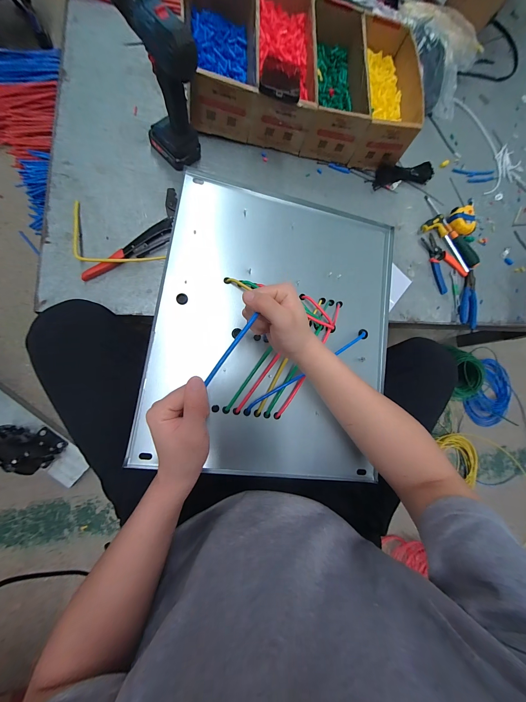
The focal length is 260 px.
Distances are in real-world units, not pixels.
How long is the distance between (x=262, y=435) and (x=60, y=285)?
0.455 meters

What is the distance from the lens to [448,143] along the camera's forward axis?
30.49 inches

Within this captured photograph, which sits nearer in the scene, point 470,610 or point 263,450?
point 470,610

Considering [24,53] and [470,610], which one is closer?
[470,610]

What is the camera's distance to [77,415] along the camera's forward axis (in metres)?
0.404

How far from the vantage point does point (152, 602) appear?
33.5cm

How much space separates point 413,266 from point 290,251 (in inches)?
14.49

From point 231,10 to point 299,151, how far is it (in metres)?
0.422

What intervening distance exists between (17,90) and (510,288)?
166.9 centimetres

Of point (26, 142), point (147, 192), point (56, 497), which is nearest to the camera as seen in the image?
point (147, 192)

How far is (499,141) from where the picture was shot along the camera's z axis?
2.716ft

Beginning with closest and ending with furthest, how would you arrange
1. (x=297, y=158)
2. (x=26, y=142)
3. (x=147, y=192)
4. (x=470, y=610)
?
(x=470, y=610) < (x=147, y=192) < (x=297, y=158) < (x=26, y=142)

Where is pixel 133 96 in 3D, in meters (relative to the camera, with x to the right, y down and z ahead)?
(-0.288, -0.564, 0.566)

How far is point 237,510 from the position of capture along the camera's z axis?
0.390 m

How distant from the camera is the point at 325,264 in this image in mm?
503

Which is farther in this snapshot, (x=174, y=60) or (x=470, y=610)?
(x=174, y=60)

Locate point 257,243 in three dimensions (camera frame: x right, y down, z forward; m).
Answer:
(-0.011, -0.201, 0.480)

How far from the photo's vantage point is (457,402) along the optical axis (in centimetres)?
113.5

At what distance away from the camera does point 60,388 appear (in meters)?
0.393

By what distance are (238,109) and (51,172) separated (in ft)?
1.280

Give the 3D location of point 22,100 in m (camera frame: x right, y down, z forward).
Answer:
(-0.801, -0.833, 0.852)

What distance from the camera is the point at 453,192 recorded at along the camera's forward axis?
0.733 metres

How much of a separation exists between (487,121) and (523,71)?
339 millimetres
